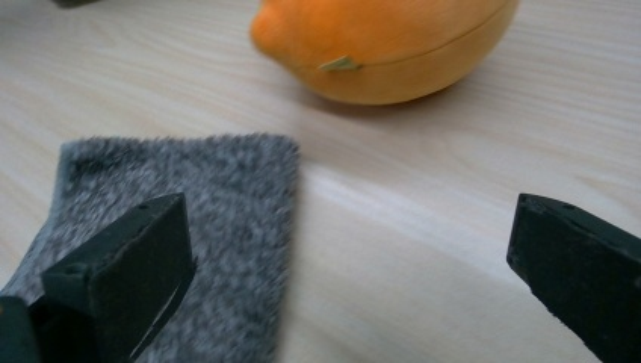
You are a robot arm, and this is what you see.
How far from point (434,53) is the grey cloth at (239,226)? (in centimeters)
12.3 centimetres
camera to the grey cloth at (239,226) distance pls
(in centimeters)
15.7 centimetres
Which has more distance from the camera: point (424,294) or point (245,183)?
Point (245,183)
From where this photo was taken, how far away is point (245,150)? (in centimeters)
16.8 centimetres
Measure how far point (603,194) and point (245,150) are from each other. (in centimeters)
17.7 centimetres
